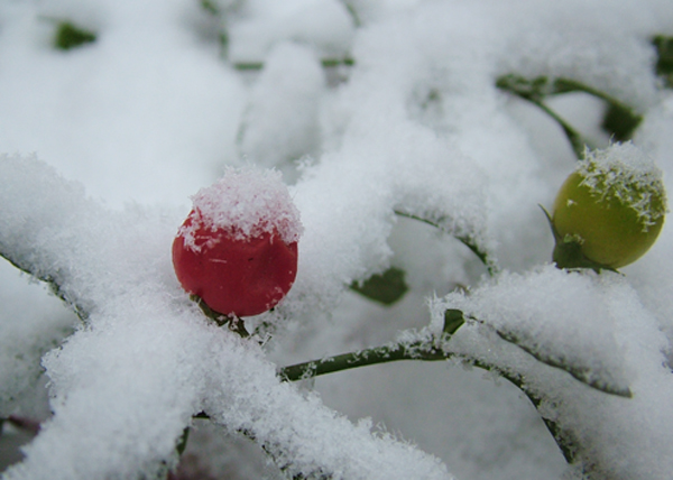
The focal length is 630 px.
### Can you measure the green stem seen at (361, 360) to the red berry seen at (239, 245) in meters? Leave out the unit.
0.019

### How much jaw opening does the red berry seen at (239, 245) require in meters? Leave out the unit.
0.012

